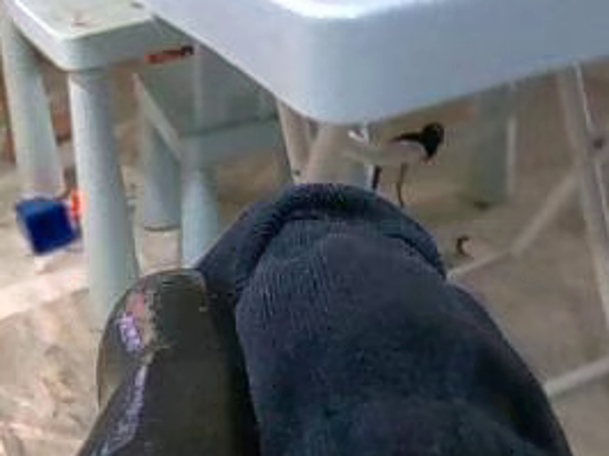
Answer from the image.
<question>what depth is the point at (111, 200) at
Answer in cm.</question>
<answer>121.8 centimetres or so.</answer>
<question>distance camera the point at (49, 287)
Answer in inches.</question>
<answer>Close to 54.6 inches.</answer>
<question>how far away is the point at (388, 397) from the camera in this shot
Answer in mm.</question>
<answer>Looks like 63 millimetres.</answer>
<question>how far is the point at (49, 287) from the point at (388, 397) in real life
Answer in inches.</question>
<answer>Just about 54.5 inches.</answer>
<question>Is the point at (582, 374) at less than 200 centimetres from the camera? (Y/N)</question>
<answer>Y</answer>
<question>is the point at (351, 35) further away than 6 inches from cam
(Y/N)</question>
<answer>Y</answer>
